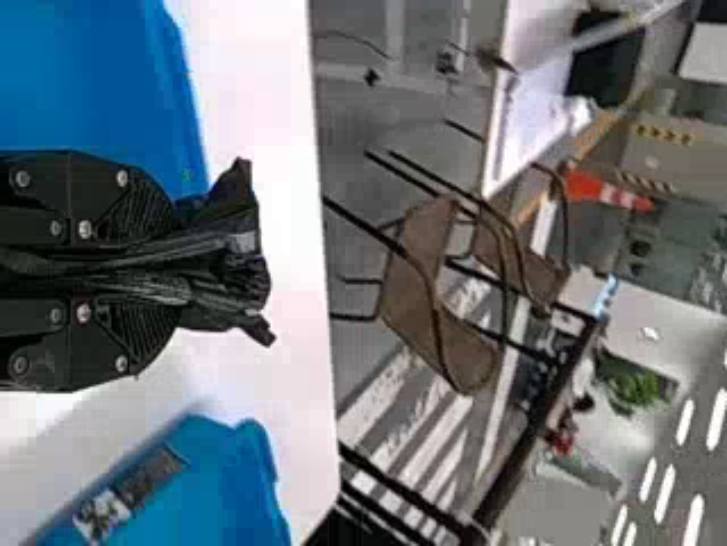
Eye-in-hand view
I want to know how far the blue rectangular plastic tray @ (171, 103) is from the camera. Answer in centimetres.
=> I'd estimate 26.6 cm.
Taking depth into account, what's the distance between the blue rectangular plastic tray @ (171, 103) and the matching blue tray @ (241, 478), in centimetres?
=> It comes to 41.4 cm.
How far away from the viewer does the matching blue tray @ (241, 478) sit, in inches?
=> That's 20.8 in.
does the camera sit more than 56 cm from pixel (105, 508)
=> no
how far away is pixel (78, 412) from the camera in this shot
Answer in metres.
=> 0.369 m or so.
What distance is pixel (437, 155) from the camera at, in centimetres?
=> 249.9 cm, roughly.
